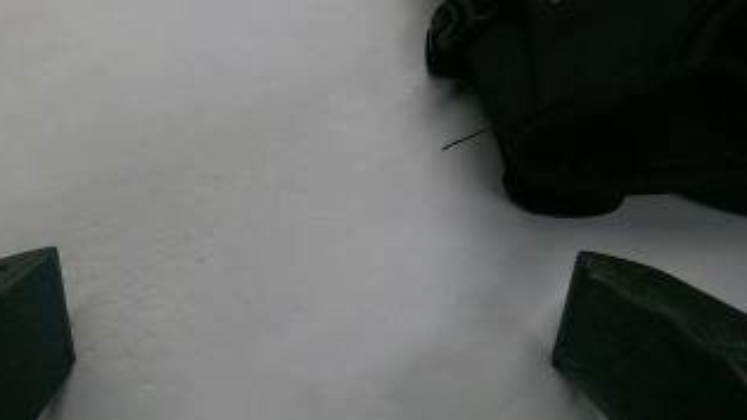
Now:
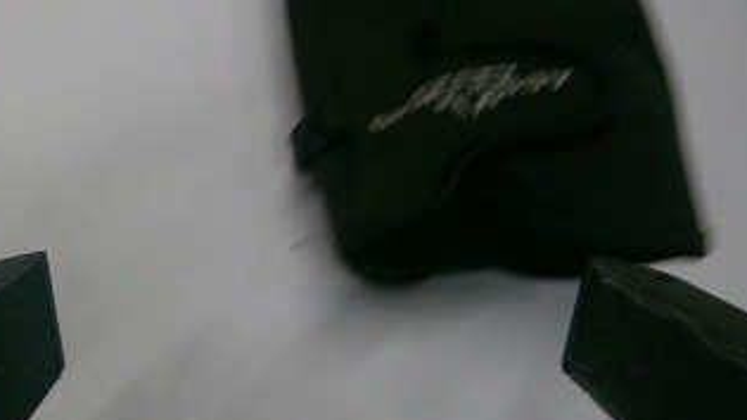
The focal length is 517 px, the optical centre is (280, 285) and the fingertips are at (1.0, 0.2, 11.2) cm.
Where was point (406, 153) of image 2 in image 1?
[613, 21]
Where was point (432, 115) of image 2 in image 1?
out of view
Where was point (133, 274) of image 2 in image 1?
[229, 185]
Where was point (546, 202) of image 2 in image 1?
out of view
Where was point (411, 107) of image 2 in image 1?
out of view
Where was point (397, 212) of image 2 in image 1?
[604, 95]
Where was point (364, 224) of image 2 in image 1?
[556, 109]
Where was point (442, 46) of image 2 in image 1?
out of view
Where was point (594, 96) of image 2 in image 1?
out of view
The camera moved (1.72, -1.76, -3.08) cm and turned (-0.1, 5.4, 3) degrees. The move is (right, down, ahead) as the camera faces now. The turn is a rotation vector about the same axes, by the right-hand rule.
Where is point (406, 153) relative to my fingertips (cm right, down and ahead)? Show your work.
Same point in image 1: (613, 21)
Lens distortion: small
With the camera's turn undone = (613, 21) rotated by (0.1, -5.4, -3) degrees = (535, 19)
Shift in y = 19 - 153 = -134 px
Pixels from centre = 19 - 285 = -266 px
Depth = (focal length * move down - pixels from centre * move ahead) / shift = (517 * (-1.76) - (-266) * (-3.08)) / (-134) = (-909.92 - 819.28) / (-134) = -1729.2 / (-134) = 12.9 cm
Right of the camera = (x - centre x) * depth / focal length = (406 - 280) * 12.9 / 517 = 3.1 cm
Down from the camera = (y - centre y) * depth / focal length = (153 - 285) * 12.9 / 517 = -3.3 cm
From the fingertips = (right, down, depth) - fingertips = (3.1, -3.3, 12.9) - (1.0, 0.2, 11.2) = (2.1, -3.5, 1.7) cm
Between the fingers? no
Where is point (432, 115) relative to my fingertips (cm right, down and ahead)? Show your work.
Same point in image 1: out of view, so can't triangulate
Depth: about 12.6 cm
Right of the camera = (x - centre x) * depth / focal length = (432 - 280) * 12.6 / 517 = 3.7 cm
Down from the camera = (y - centre y) * depth / focal length = (115 - 285) * 12.6 / 517 = -4.1 cm
From the fingertips = (right, down, depth) - fingertips = (3.7, -4.1, 12.6) - (1.0, 0.2, 11.2) = (2.7, -4.3, 1.4) cm
Between the fingers? no
